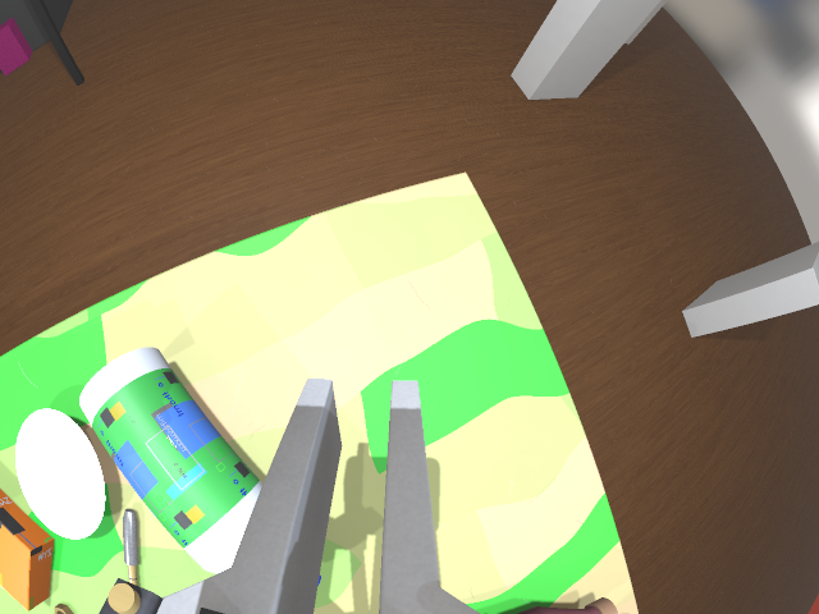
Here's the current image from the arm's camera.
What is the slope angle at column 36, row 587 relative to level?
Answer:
90°.
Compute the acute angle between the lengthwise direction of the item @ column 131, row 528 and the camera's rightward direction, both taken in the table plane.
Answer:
83°.
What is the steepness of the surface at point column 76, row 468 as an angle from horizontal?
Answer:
0°.
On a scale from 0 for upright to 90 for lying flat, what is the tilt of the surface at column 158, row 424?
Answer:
58°.
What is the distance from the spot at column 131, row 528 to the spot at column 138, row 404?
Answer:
10.9 cm.
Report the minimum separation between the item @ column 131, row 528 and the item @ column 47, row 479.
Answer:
1.5 cm.
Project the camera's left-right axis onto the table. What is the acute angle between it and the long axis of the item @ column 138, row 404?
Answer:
47°.
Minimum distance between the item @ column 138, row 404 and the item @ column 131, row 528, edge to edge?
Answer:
3.9 cm.
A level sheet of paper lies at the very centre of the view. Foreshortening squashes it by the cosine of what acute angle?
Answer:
18°.
